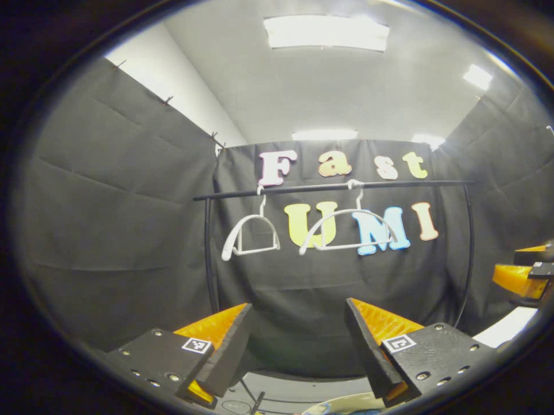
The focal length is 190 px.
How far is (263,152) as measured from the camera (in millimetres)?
1388

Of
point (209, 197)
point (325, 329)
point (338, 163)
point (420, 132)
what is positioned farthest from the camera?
point (420, 132)

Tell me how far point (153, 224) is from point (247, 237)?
594mm

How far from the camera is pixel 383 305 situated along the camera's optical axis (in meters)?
0.720

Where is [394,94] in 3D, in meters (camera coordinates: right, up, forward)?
(1.470, 1.695, 1.591)

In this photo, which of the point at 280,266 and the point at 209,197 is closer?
the point at 209,197

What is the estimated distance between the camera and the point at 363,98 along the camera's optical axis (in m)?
1.830

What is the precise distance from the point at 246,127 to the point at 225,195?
2590mm

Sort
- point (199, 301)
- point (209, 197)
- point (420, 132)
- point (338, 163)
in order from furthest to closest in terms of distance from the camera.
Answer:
point (420, 132)
point (338, 163)
point (199, 301)
point (209, 197)

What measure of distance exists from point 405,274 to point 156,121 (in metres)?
1.757

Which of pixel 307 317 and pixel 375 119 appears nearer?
pixel 307 317

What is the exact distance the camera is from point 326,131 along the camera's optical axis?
2.694m

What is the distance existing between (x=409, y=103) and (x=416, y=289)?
2.564 meters

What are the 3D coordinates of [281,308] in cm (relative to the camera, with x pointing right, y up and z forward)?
(1.1, -61.9, 85.8)

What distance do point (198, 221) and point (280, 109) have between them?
82.55 inches

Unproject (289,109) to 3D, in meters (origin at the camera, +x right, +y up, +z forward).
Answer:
(0.146, 1.579, 2.285)

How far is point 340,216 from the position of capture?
1.056m

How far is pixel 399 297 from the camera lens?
0.717 meters

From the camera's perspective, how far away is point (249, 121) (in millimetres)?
2545

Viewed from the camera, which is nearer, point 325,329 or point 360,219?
point 325,329

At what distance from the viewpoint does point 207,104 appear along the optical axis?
1.670 meters

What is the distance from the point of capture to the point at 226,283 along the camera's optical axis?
41.45 inches

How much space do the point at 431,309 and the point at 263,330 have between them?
3.263 feet
